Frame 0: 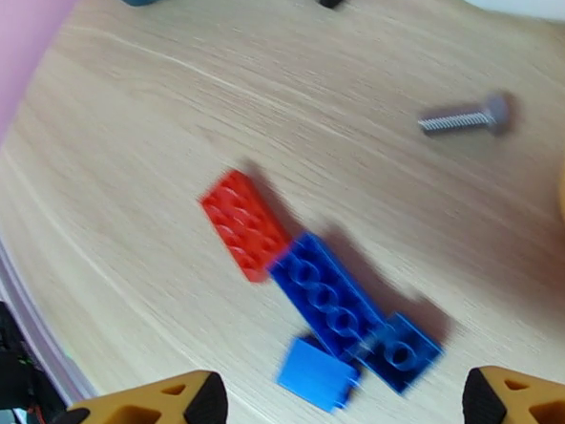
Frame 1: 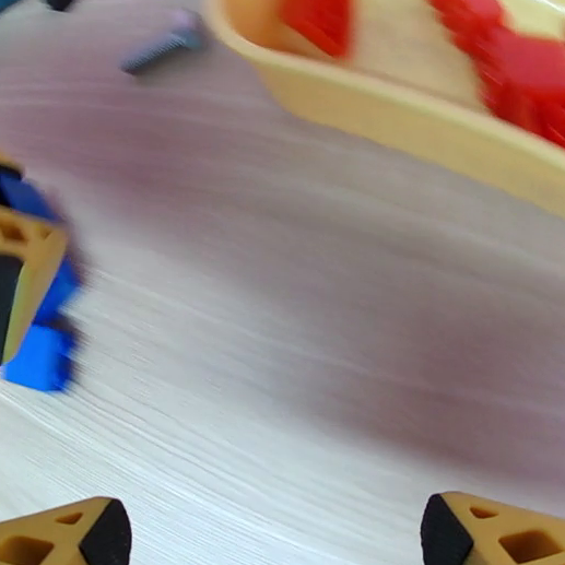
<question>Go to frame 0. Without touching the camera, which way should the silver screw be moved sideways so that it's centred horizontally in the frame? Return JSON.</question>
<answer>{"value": "left"}</answer>
